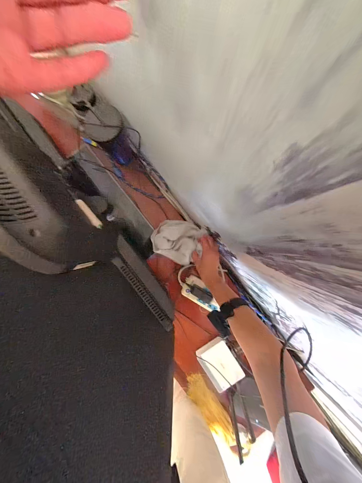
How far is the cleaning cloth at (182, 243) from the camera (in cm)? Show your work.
Endpoints: (154, 230), (199, 251)
True size ≈ 16.1 cm
Apparent size = √((199 − 154)² + (251 − 230)²) = 50 px
Focal length ≈ 190 px
Distance from the camera = focal length × true size ÷ apparent size = 190 × 16.1 ÷ 50 = 61.2 cm
